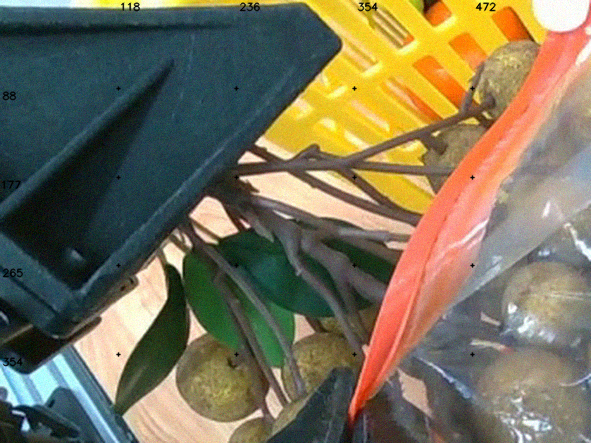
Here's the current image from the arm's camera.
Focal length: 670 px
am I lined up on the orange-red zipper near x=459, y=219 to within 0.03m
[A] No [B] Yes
A
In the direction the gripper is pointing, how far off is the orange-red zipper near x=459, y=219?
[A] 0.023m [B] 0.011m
B
